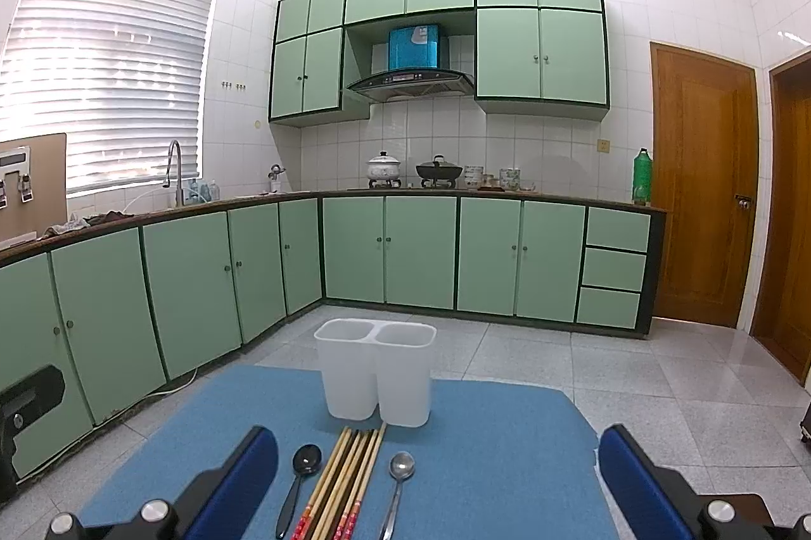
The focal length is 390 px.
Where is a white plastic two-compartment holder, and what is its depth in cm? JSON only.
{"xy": [371, 360], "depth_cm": 47.8}
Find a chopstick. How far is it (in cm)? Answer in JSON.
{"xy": [367, 475], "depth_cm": 40.5}
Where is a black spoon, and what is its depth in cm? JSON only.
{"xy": [308, 457], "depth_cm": 42.3}
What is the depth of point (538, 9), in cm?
170.3
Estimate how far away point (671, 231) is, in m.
2.329
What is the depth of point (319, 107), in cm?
230.3
